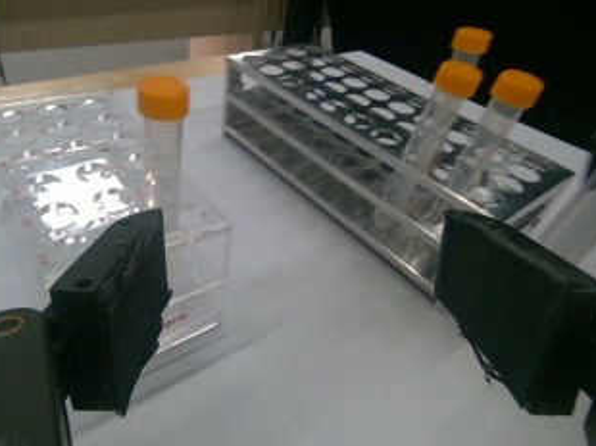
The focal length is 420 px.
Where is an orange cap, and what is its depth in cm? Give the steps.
Location: (162, 91)
Edge pixels: (137, 98), (187, 98)
Size in pixels = 187 − 137 = 50 px
True size ≈ 1.9 cm
Distance = focal length × true size ÷ size in pixels = 420 × 1.9 ÷ 50 = 16.0 cm
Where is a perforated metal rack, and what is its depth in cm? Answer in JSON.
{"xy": [320, 116], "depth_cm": 28.1}
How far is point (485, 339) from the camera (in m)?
0.09
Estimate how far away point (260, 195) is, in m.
0.32
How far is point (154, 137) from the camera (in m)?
0.17
